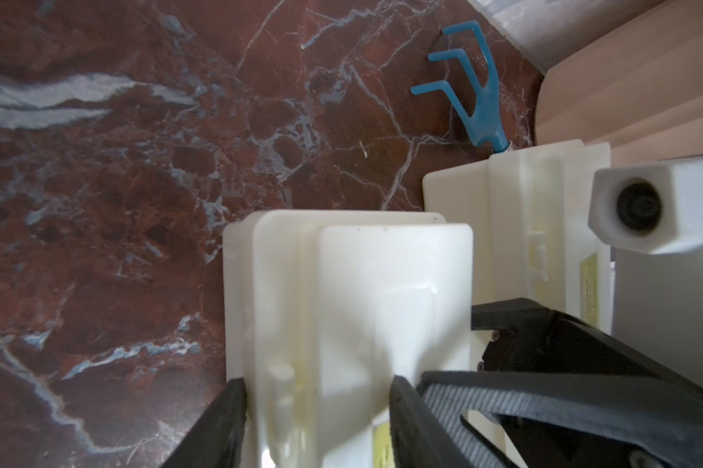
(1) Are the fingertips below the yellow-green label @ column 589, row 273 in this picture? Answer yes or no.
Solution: Yes.
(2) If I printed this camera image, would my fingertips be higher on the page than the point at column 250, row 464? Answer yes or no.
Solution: Yes.
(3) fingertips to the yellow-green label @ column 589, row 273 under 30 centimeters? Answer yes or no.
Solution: Yes.
